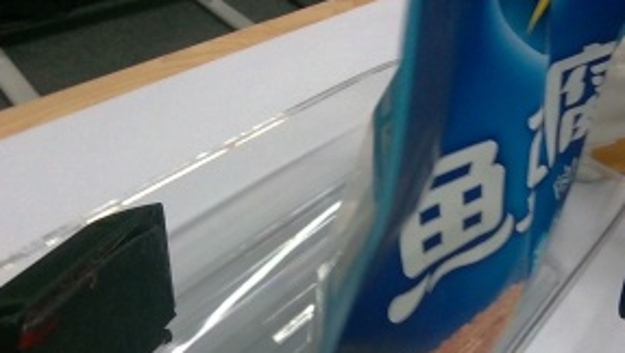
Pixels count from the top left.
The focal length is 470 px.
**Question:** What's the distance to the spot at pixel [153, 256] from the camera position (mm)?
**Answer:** 81 mm

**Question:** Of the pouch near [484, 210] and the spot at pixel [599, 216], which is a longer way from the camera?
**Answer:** the spot at pixel [599, 216]

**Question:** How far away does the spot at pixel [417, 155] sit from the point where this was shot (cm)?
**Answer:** 9.3 cm

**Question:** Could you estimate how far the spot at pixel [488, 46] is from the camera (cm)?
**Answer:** 9.5 cm

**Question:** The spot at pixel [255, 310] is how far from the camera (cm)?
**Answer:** 25.5 cm

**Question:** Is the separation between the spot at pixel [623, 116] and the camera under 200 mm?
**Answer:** no

